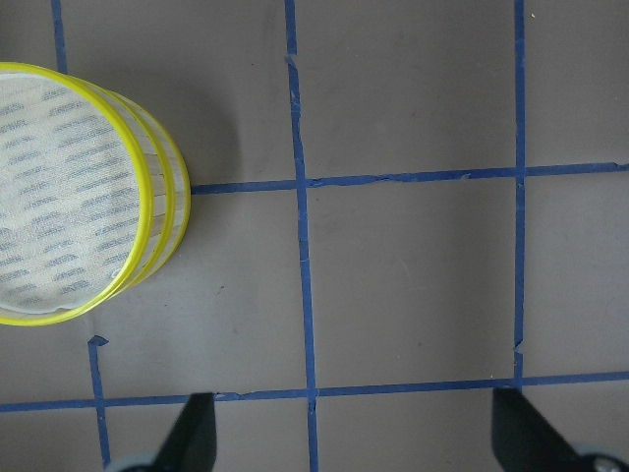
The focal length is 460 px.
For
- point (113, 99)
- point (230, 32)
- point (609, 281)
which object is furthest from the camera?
point (609, 281)

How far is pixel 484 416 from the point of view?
527 millimetres

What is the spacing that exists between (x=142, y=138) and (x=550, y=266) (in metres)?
0.439

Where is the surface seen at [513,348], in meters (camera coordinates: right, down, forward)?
(0.222, 0.127, 0.516)

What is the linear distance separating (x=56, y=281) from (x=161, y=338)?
0.455 ft

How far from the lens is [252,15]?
47.0 cm

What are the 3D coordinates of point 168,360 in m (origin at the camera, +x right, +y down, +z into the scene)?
(-0.168, 0.141, 0.519)

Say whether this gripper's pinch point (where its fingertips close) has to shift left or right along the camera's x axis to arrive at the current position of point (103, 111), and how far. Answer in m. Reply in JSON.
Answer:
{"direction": "left", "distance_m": 0.180}

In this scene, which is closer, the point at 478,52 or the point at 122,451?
the point at 478,52

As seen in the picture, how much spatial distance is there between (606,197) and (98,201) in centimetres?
51.6

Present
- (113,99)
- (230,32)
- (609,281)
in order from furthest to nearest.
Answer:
(609,281), (230,32), (113,99)

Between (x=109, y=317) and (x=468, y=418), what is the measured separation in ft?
1.393

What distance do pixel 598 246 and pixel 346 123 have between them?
0.307m

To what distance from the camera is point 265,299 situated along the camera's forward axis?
1.672ft

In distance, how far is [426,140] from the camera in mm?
486

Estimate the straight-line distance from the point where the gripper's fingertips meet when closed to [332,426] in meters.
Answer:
0.403

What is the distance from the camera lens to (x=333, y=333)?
515 millimetres

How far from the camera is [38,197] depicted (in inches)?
16.06

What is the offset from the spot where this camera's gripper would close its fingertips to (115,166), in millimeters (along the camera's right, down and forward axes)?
(-189, -119, 243)

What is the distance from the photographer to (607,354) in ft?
1.696

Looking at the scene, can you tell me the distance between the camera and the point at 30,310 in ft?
1.327

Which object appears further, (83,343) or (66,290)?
(83,343)

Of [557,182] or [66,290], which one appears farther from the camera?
[557,182]

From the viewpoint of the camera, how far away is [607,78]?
47.8 centimetres

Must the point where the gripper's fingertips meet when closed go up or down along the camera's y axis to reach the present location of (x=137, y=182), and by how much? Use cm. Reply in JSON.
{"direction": "up", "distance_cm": 10.5}

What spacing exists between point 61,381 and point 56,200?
23.7 centimetres

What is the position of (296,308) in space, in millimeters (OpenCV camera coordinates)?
(-23, 81, 511)
